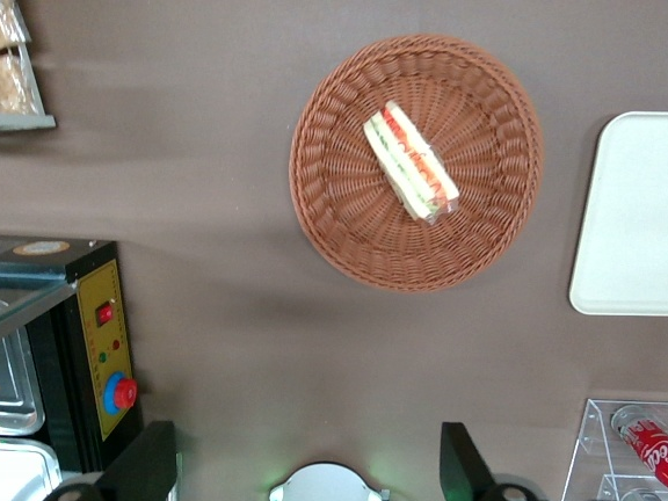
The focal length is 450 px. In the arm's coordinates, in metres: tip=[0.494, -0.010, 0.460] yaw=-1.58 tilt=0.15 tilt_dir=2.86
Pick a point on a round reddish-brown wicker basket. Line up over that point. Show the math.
Round reddish-brown wicker basket: at (332, 222)
Where the gripper would land: (348, 218)
Gap right in the image: about -0.021 m
Gap up in the image: about -0.002 m
Image right, in the arm's axes = (cos(yaw), sin(yaw)) = (cos(-1.58), sin(-1.58)) = (-0.009, -1.000)
Image up, in the arm's axes = (-sin(yaw), cos(yaw)) = (1.000, -0.009)
Move = gap right * image right + gap up * image up = -0.021 * (-0.009, -1.000) + (-0.002) * (1.000, -0.009) = (-0.002, 0.021) m
Target = tip + move = (0.494, -0.010) + (-0.002, 0.021) = (0.492, 0.011) m
Distance to move = sqrt((-0.002)^2 + 0.021^2) = 0.021 m
Lined up already (within 0.02 m)? 0.021 >= 0.02, so no
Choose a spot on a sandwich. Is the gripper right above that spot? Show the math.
Sandwich: at (411, 162)
Where the gripper would land: (348, 218)
Gap right in the image: about 0.070 m
Gap up in the image: about 0.075 m
Image right, in the arm's axes = (cos(yaw), sin(yaw)) = (cos(-1.58), sin(-1.58)) = (-0.009, -1.000)
Image up, in the arm's axes = (-sin(yaw), cos(yaw)) = (1.000, -0.009)
Move = gap right * image right + gap up * image up = 0.070 * (-0.009, -1.000) + 0.075 * (1.000, -0.009) = (0.074, -0.071) m
Target = tip + move = (0.494, -0.010) + (0.074, -0.071) = (0.568, -0.081) m
Distance to move = sqrt(0.074^2 + (-0.071)^2) = 0.103 m
Lined up (within 0.02 m)? 0.103 >= 0.02, so no
